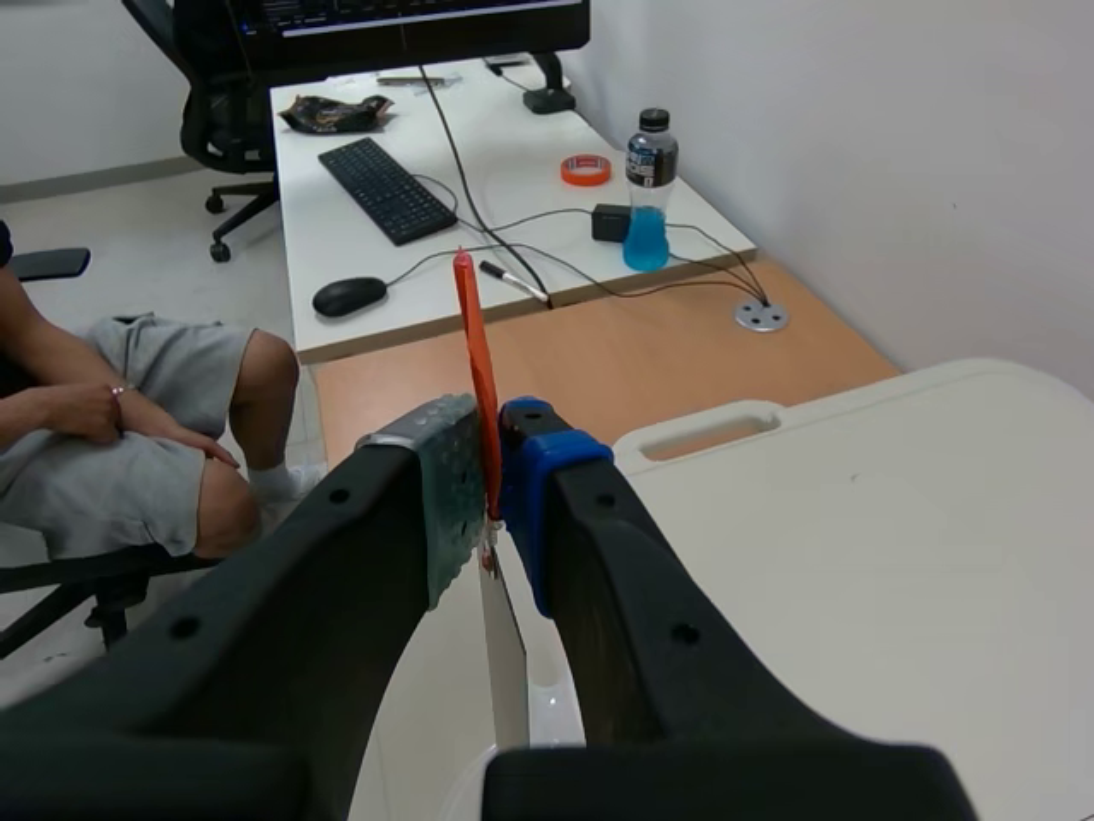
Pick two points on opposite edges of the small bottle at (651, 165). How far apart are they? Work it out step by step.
True size ≈ 22.4 cm
Endpoints: (648, 271), (654, 108)
Apparent size = √((654 − 648)² + (271 − 108)²) = 163 px
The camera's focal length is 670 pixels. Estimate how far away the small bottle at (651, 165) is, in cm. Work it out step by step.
Distance from the camera = focal length × true size / apparent size = 670 × 22.4 / 163 = 92.1 cm
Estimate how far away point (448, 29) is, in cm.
114.3
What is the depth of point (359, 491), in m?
0.089
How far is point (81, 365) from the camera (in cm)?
103.8
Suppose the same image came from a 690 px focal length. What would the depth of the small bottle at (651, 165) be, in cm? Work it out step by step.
Distance from the camera = focal length × true size / apparent size = 690 × 22.4 / 163 = 94.8 cm
